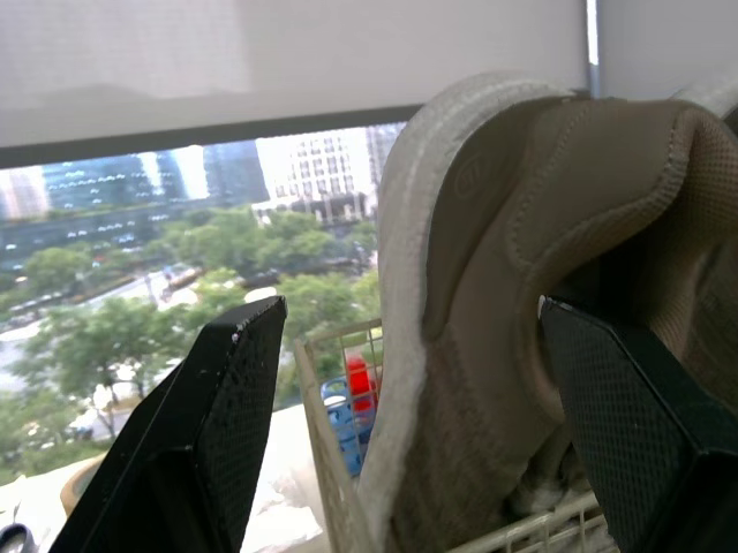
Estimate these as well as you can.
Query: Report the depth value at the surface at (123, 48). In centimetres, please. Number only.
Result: 66.3
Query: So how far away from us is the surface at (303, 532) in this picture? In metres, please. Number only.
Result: 0.416
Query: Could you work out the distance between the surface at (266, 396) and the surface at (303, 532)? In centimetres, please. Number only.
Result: 39.3
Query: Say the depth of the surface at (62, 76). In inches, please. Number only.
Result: 25.3
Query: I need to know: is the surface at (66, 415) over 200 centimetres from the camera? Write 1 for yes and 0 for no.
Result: 0
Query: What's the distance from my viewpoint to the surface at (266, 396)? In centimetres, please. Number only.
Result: 9.0
